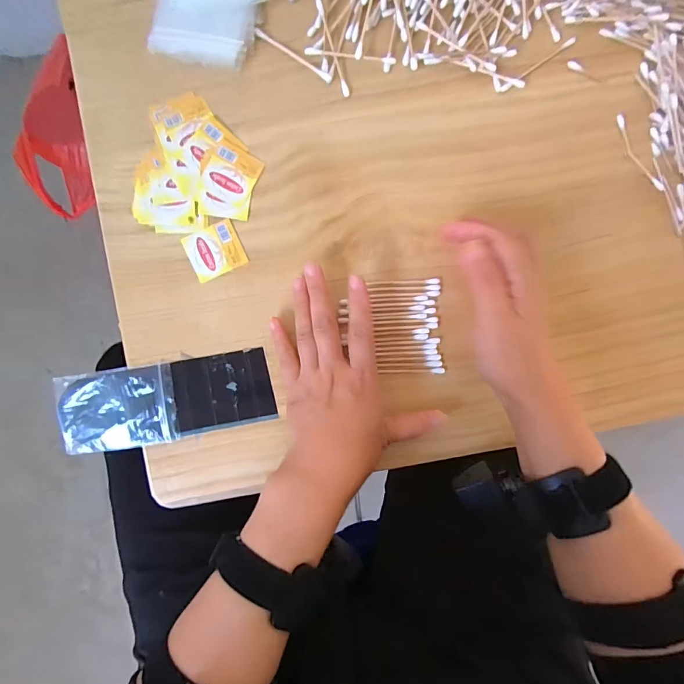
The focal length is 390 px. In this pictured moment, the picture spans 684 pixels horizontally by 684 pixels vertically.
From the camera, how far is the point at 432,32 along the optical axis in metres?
0.308

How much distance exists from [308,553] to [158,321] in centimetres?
20.7

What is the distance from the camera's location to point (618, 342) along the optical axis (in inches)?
12.74

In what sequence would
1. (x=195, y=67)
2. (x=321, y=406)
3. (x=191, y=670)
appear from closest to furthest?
(x=191, y=670), (x=321, y=406), (x=195, y=67)

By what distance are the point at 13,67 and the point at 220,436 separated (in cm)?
110.9

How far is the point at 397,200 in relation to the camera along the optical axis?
0.313 meters

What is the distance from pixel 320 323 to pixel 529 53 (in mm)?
276

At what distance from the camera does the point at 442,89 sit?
0.314 m

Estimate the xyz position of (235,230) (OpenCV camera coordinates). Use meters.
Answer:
(-0.086, -0.090, 0.314)

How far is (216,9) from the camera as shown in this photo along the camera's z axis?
29.0 cm

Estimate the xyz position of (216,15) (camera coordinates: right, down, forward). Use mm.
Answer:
(-95, -246, 292)

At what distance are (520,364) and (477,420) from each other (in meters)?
0.090

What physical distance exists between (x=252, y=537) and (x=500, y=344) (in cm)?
19.1

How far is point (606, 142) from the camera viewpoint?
0.319 metres

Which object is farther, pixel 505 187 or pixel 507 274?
pixel 505 187

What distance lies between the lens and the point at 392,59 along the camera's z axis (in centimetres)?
30.9

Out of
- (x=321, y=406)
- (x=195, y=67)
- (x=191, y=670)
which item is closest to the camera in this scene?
(x=191, y=670)

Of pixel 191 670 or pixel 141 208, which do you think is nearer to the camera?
pixel 191 670

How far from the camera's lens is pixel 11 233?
0.960 m

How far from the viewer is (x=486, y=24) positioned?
0.312 m

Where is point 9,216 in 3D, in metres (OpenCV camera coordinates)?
(-0.815, -0.308, 0.949)

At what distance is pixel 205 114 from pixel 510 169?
25.0 cm

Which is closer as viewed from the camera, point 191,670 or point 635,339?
point 191,670
